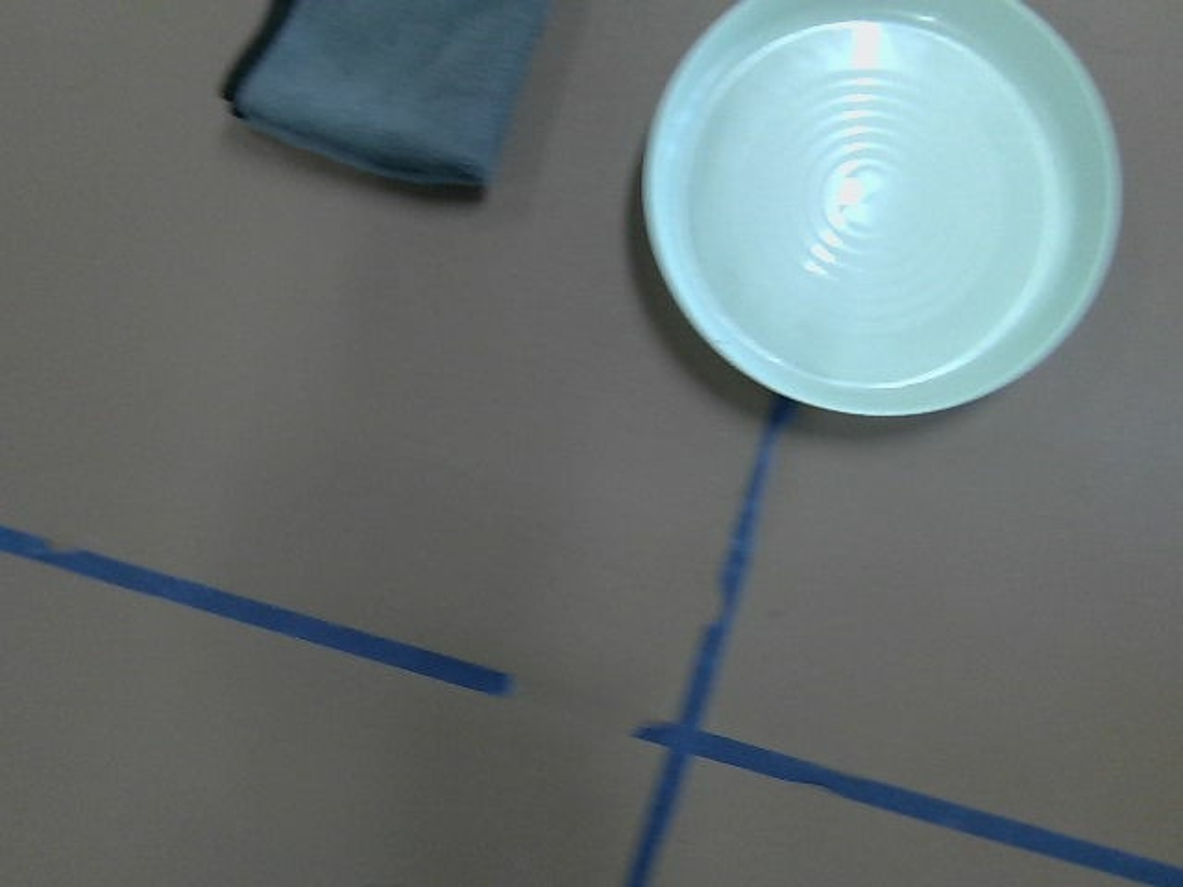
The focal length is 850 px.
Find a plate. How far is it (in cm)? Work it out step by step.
Pixel: (884, 176)
Endpoints: (646, 206), (1119, 206)
Size in pixels = 1119 - 646 = 473 px
Real size ≈ 18.8 cm
Depth = focal length × real size / size in pixels = 850 × 18.8 / 473 = 33.8 cm
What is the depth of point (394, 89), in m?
0.342
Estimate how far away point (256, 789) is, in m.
0.335
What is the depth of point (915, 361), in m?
0.341
